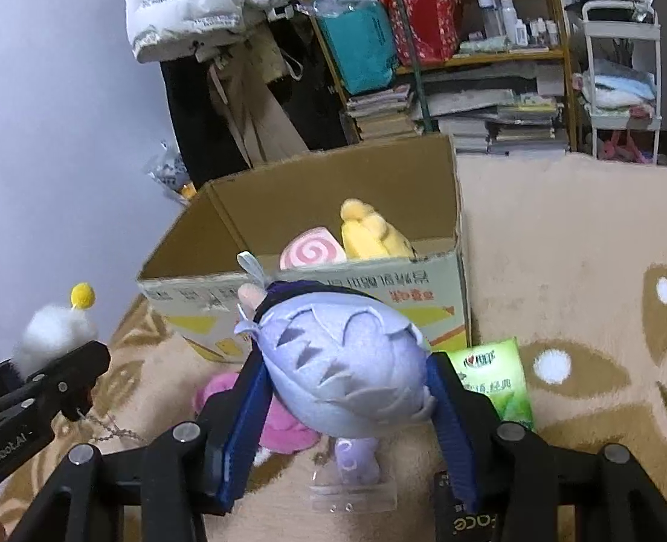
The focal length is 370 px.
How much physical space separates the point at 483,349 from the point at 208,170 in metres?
1.07

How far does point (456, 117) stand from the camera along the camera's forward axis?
996mm

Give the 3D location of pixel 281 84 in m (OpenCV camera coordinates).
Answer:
(-0.170, -0.598, 1.086)

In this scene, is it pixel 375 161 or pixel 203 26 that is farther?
pixel 203 26

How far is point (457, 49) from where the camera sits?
2.868 feet

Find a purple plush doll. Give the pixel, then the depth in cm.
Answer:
[344,372], 9.8 cm

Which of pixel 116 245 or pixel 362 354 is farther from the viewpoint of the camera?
pixel 116 245

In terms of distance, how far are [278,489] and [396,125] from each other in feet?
3.43

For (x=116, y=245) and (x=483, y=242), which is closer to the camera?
(x=483, y=242)

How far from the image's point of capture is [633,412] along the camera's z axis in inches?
6.73

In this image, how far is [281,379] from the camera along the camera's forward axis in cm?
10.5

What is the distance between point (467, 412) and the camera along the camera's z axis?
3.24 inches

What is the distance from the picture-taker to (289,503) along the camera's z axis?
0.732 ft

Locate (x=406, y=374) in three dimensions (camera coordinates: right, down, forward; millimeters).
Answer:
(20, 29, 101)

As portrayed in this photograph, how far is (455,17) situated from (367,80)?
0.32m

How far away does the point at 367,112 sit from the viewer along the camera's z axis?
105.2 centimetres

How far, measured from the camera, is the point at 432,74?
0.95 meters

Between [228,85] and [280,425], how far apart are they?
1.03 metres
